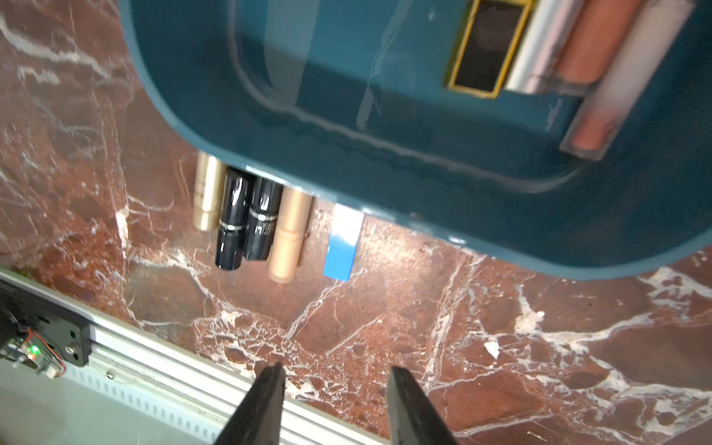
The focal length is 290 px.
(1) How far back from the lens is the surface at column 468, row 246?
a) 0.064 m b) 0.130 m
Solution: b
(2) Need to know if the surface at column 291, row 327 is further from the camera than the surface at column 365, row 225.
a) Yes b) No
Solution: a
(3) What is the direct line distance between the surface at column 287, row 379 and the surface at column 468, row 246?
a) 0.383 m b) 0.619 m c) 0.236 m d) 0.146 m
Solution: c
